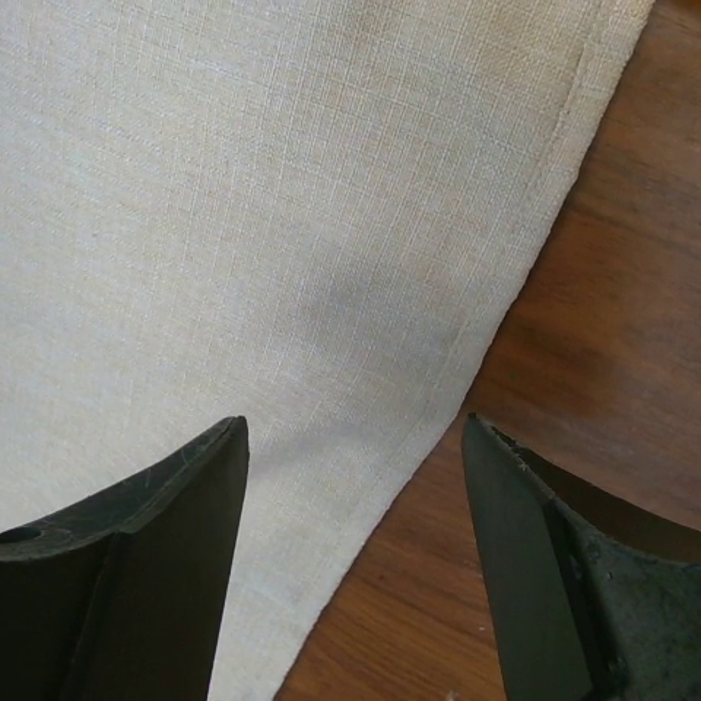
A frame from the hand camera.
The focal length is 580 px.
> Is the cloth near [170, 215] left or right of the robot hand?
left
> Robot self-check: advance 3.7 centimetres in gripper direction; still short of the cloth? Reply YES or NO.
YES
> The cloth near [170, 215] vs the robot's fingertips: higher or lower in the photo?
higher
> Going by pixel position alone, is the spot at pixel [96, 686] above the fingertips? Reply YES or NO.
NO
